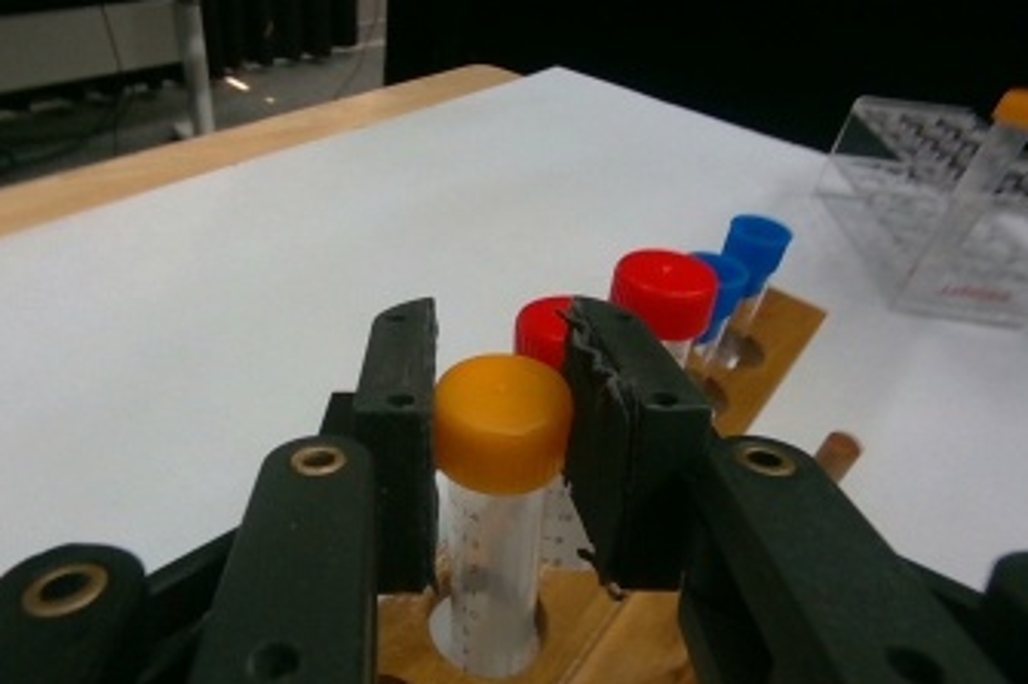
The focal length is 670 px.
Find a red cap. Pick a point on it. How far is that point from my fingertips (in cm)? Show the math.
Where the fingertips would meet: pixel (495, 379), depth ≈ 11.4 cm
Red cap: pixel (661, 283), depth ≈ 13.3 cm
Ahead = object depth − fingertip depth = 13.3 − 11.4 = 1.9 cm
Right of the fingertips ≈ 3.5 cm
Down from the fingertips ≈ -1.8 cm
Total distance = √(ahead² + right² + down²) = √(1.9² + 3.5² + (-1.8)²) = 4.4 cm
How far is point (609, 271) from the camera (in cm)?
39.2
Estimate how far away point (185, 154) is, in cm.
50.7
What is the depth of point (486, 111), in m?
0.585
